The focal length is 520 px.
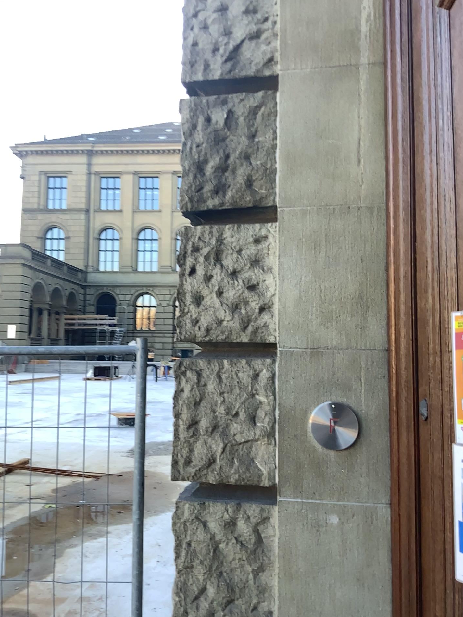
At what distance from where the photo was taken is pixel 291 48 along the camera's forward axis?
1.90 meters

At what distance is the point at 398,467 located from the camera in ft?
5.27

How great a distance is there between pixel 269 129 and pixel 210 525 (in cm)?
148

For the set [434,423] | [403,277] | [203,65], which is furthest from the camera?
[203,65]

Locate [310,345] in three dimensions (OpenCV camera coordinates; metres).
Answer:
(0.27, 0.13, 1.80)

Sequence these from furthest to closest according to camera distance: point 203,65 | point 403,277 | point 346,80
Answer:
point 203,65 > point 346,80 > point 403,277

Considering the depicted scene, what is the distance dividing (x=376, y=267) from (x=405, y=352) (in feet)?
1.13

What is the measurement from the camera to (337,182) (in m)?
1.83

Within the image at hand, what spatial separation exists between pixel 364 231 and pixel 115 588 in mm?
3646

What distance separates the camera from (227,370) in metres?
1.90

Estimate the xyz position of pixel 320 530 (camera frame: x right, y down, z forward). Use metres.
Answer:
(0.30, 0.75, 1.75)

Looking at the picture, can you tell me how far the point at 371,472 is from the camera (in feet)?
5.69

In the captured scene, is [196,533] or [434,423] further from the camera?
[196,533]

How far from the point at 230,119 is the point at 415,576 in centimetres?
167

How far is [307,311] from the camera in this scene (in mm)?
1811

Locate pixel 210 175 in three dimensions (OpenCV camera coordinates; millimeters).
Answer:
(-80, -511, 1976)

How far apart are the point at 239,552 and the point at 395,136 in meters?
1.52

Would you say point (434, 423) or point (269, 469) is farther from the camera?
point (269, 469)

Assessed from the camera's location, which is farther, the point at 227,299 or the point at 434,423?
the point at 227,299

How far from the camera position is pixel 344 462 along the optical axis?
1.75m

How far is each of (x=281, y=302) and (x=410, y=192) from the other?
1.84 ft

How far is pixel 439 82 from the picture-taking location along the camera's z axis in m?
1.28

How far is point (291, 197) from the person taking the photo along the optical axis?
1.85m
